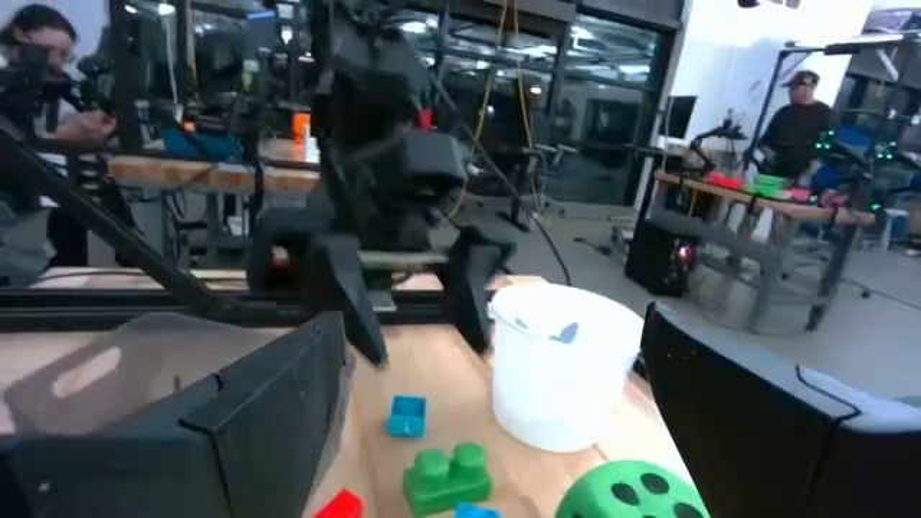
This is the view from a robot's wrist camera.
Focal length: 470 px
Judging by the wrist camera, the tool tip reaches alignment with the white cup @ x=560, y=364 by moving down.
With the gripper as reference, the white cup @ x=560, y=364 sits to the right.
